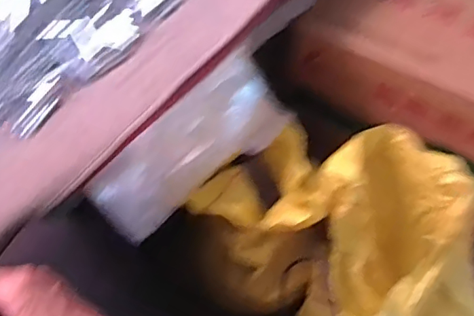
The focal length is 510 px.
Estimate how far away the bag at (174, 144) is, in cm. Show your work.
Edges: (109, 222), (266, 85)
Real size: about 25.0 cm
Size in pixels = sqrt((266 - 109)^2 + (222 - 85)^2) = 208 px
Depth = focal length * real size / size in pixels = 510 * 25.0 / 208 = 61.3 cm
